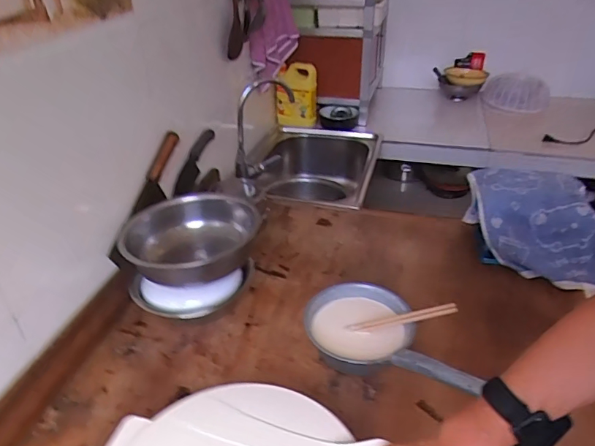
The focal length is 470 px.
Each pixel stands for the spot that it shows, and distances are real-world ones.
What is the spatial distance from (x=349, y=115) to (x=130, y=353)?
45.06 inches

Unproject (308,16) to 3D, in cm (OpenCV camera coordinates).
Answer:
(3.4, -66.6, 150.9)

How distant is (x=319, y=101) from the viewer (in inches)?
64.98

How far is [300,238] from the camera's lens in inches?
42.46

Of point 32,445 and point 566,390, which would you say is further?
point 32,445

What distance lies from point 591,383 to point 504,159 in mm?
1220

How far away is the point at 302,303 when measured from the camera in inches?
35.39

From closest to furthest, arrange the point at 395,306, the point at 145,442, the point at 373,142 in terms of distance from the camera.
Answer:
the point at 145,442 → the point at 395,306 → the point at 373,142

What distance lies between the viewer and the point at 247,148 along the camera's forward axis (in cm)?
177.7

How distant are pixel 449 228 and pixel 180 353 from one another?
25.92 inches

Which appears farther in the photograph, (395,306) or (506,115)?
(506,115)

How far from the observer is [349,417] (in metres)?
0.695

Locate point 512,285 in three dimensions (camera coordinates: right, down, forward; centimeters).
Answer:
(43.2, 12.6, 94.0)

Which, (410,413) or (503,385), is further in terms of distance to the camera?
(410,413)

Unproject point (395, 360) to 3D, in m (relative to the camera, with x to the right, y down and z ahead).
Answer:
(0.149, 0.208, 0.708)

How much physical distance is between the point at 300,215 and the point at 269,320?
362 mm

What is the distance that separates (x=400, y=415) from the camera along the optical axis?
69.4 centimetres

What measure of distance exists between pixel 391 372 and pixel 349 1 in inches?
46.55

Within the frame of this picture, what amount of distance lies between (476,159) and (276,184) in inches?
26.68

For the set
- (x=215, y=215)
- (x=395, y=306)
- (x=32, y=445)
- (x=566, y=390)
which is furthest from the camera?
(x=215, y=215)

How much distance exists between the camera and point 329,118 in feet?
5.454

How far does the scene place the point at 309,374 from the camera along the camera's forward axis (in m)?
0.756

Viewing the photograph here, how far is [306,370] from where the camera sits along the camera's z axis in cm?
76.2
